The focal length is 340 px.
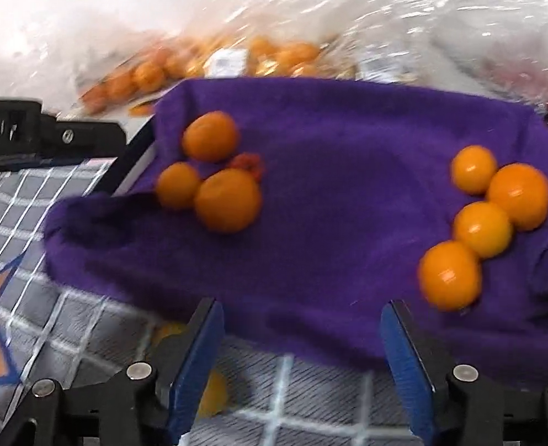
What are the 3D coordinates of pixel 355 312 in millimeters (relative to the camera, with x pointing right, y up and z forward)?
(42, -47, 171)

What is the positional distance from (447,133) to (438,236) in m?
0.10

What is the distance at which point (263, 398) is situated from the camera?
153mm

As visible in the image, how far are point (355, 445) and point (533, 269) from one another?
0.457 ft

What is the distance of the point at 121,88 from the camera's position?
1.207 feet

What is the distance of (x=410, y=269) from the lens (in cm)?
18.0

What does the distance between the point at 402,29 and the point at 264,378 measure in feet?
0.92

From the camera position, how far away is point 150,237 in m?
0.22

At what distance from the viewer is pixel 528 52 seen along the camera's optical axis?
18.7cm

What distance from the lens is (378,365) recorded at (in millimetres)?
144

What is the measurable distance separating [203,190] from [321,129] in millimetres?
119

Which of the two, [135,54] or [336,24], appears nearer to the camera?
[336,24]

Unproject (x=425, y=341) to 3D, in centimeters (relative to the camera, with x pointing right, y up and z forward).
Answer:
(4.0, -3.2, 8.0)

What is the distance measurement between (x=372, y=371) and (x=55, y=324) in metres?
0.21

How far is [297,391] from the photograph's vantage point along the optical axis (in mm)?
153

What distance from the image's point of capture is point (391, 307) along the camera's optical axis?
0.10m

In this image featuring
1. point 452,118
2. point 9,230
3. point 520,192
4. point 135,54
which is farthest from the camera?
point 135,54

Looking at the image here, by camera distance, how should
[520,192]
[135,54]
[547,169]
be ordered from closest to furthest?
[520,192], [547,169], [135,54]

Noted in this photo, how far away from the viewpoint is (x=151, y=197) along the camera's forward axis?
23.6 cm

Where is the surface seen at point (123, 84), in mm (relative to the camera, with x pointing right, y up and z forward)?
(-190, 169, 367)

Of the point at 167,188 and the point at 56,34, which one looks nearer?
the point at 167,188

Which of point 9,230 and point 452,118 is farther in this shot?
point 9,230

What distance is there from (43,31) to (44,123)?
0.26 m
